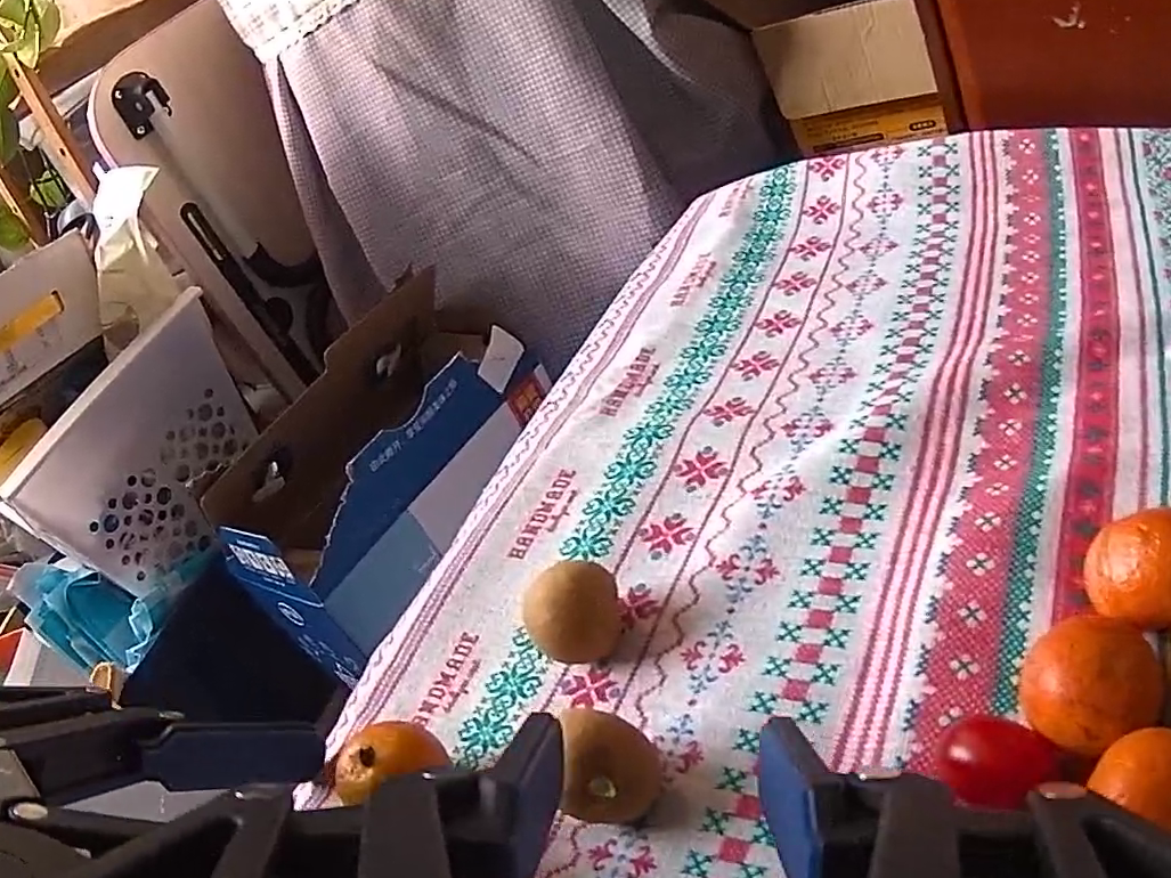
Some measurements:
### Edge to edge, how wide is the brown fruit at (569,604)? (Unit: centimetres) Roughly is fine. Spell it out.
three centimetres

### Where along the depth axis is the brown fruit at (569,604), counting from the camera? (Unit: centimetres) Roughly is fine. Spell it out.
twenty-three centimetres

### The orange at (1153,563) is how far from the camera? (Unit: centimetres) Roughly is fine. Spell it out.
sixteen centimetres

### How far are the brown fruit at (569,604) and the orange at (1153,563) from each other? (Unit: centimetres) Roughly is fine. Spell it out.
fifteen centimetres

